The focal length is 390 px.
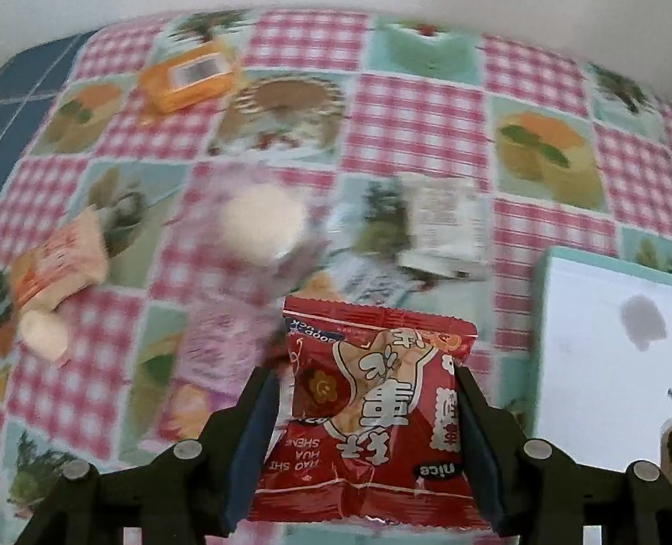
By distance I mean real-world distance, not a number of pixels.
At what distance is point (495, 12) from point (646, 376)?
408mm

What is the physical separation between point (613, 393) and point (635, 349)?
0.043m

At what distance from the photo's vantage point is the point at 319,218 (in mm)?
281

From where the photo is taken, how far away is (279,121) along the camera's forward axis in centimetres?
32.0

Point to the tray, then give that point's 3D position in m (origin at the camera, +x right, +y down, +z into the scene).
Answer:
(542, 322), at (0.130, 0.031, 0.218)

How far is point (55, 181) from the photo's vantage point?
12.15 inches

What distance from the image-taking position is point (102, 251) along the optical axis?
0.842 feet

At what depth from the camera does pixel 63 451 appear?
213mm

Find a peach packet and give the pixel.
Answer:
(57, 271)

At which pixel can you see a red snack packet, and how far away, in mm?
[375,411], 93 mm

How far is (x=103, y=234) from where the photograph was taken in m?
0.282

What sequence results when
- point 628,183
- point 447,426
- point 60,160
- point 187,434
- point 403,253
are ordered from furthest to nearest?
point 60,160
point 628,183
point 403,253
point 187,434
point 447,426

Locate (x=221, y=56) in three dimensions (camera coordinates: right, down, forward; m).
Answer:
(-0.108, -0.199, 0.307)

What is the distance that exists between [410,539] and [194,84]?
0.393 m

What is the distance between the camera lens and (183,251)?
27.4 cm

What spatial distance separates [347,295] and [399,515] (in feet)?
0.493

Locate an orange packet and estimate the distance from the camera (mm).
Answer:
[188,79], 302 mm

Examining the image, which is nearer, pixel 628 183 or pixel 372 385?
pixel 372 385

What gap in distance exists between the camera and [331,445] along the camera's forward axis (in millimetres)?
91

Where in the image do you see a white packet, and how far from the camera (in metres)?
[445,225], 0.256 metres

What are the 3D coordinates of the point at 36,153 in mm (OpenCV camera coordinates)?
(-342, -135, 327)

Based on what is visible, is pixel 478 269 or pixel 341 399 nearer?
pixel 341 399

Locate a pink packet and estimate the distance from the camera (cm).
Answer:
[219, 348], 21.0 cm
